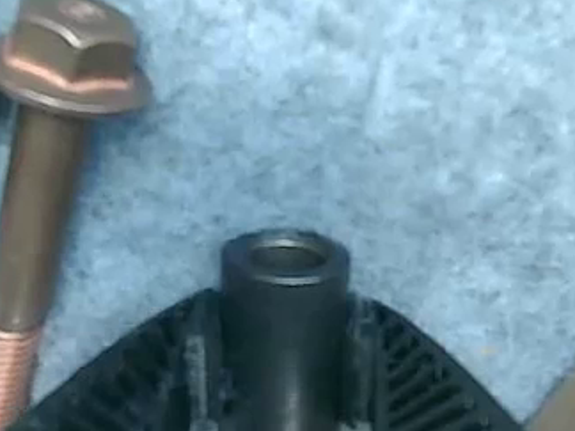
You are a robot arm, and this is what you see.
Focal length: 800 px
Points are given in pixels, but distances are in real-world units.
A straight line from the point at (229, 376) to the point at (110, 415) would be two centimetres long.
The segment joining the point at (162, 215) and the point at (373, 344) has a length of four centimetres.
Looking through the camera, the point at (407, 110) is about eleven centimetres away.
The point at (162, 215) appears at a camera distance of twelve centimetres.
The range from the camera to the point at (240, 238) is eleven centimetres.
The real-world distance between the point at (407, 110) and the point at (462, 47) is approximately one centimetre.
